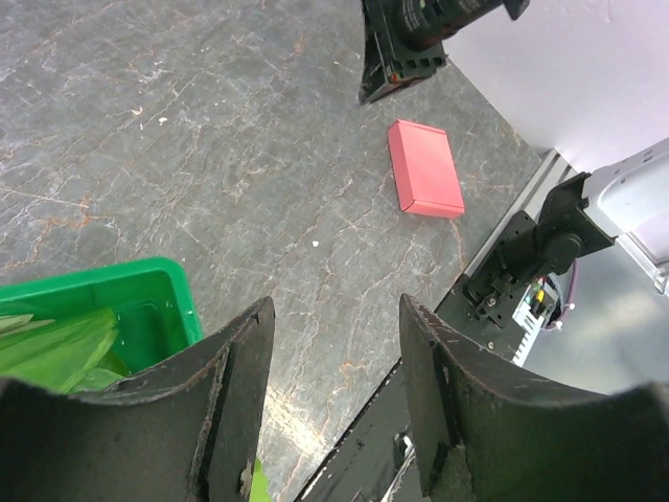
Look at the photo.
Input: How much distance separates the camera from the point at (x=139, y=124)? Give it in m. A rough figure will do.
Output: Approx. 0.41 metres.
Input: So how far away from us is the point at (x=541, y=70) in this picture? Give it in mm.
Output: Approx. 667 millimetres.
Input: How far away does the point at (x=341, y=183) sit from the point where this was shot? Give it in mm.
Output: Approx. 491 millimetres.
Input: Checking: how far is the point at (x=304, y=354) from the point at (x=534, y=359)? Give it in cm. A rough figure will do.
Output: Approx. 31 centimetres.
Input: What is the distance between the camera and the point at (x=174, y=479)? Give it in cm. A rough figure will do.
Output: Approx. 6 centimetres.
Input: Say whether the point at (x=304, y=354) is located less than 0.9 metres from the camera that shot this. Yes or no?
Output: Yes.
